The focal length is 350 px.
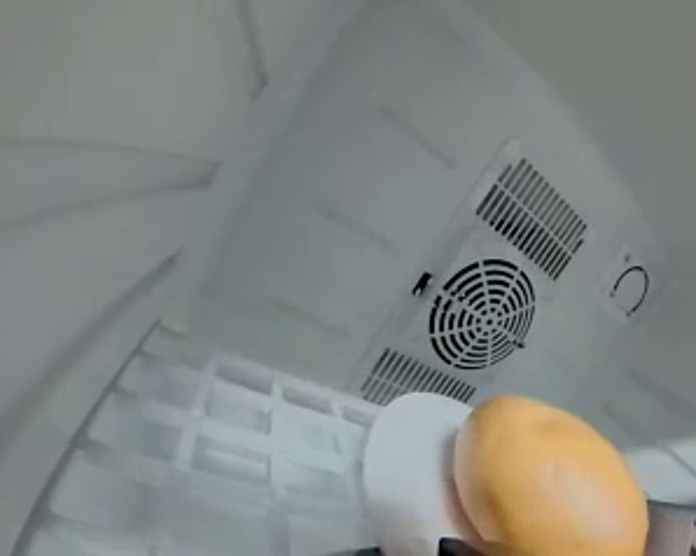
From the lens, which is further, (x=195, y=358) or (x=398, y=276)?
(x=398, y=276)

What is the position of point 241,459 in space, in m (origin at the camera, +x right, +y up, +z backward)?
(-0.043, -0.067, -0.122)

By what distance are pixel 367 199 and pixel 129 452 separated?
160 mm

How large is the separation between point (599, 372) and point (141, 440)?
1.109 feet

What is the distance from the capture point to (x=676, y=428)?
0.19m

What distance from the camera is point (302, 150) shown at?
0.606ft

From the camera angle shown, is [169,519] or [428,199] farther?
[428,199]

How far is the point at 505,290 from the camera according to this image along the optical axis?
0.696 feet

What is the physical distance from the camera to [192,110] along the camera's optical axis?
0.291 ft

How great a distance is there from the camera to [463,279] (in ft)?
0.68

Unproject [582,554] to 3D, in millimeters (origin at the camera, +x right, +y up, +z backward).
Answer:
(73, -86, -73)

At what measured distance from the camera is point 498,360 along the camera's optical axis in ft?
0.77

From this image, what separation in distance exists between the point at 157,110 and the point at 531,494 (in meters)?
0.14

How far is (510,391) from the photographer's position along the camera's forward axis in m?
0.25

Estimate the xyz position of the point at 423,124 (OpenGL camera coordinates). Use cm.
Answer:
(3.8, 8.4, -18.9)

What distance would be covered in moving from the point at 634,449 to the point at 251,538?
0.30 metres

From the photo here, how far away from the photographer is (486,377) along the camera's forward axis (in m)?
0.24

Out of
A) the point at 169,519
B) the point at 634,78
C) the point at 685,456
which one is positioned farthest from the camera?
the point at 685,456

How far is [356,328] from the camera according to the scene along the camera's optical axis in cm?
21.9

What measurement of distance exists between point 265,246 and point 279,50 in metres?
0.10

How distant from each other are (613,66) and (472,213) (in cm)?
10.9

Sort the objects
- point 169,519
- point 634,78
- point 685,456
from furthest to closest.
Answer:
point 685,456 > point 634,78 > point 169,519
